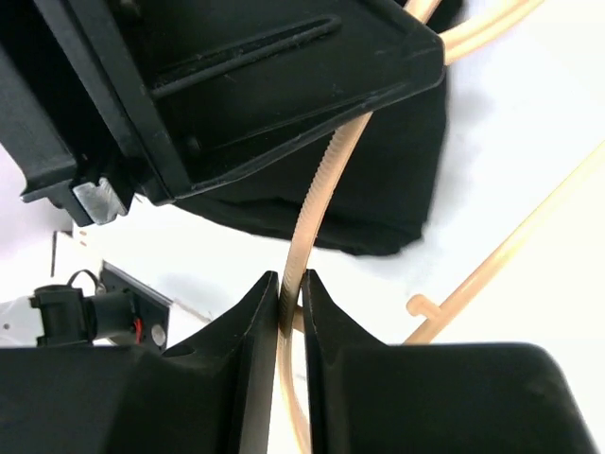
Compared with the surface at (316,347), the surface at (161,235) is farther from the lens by 433 millimeters.
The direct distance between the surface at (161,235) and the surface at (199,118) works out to 450 millimeters.
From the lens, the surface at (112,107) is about 75 millimeters away.
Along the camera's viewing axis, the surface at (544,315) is 241 millimeters out.
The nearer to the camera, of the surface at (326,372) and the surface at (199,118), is the surface at (326,372).
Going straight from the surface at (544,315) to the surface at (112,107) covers 268 millimeters.
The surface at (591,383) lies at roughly 227 millimeters from the camera.
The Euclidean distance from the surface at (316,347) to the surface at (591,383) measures 242 millimeters.
